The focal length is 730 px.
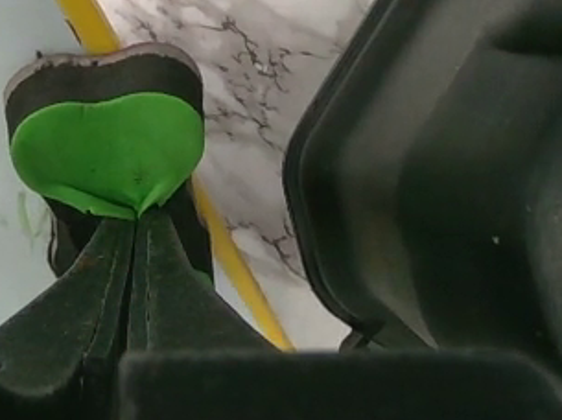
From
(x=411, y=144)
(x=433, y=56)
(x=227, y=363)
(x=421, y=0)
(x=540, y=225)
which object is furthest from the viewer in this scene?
(x=421, y=0)

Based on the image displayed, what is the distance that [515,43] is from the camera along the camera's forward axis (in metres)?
0.089

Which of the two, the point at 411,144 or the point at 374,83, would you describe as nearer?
the point at 411,144

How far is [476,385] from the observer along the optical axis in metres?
0.036

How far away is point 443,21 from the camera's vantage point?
13.8cm

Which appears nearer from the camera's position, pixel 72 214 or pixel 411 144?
pixel 411 144

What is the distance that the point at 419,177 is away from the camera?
0.097m

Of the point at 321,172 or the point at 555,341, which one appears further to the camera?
the point at 321,172

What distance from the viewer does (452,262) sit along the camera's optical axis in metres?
0.092

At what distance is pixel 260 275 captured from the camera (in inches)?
11.26

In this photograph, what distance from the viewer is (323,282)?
17.4 cm

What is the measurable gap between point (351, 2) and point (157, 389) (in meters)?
0.261

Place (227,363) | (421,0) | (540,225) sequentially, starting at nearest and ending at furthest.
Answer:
(227,363) < (540,225) < (421,0)

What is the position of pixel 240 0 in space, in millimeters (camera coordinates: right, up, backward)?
(-16, 82, -277)

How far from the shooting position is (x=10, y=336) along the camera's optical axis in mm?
82

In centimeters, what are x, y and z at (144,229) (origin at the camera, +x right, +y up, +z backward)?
(-2.5, -0.3, -12.9)

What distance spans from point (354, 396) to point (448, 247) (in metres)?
0.060

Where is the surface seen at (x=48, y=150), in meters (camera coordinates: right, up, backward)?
(-0.041, 0.010, -0.123)

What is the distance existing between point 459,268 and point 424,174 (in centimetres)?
1.3

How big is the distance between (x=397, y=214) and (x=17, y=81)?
0.070m

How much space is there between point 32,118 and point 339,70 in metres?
0.079

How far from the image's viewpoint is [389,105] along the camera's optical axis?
0.143 metres

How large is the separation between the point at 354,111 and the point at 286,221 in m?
0.129
